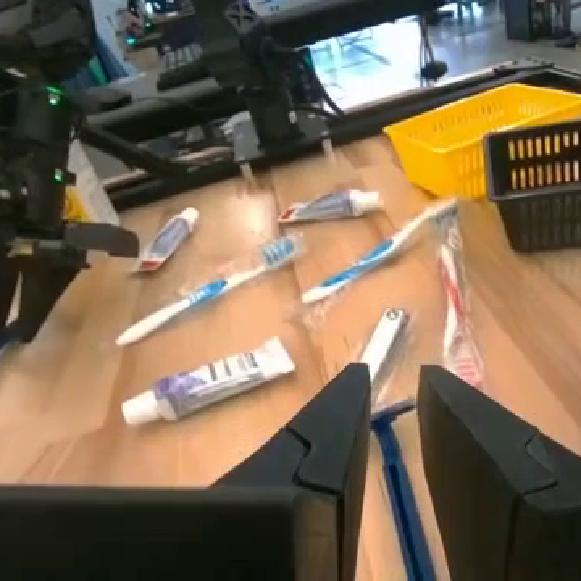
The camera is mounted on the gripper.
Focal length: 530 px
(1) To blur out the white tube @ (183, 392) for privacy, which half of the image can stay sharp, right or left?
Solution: right
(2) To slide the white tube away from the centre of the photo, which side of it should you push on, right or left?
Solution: right
